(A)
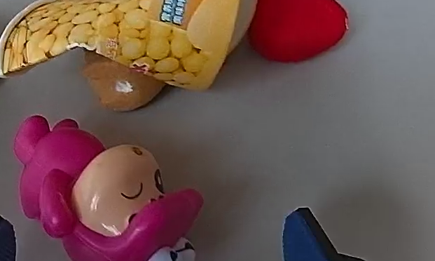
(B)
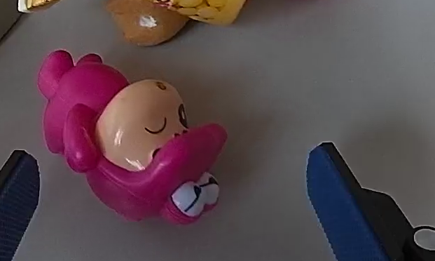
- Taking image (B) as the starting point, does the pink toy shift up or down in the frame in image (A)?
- down
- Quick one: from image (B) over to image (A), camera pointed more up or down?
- up
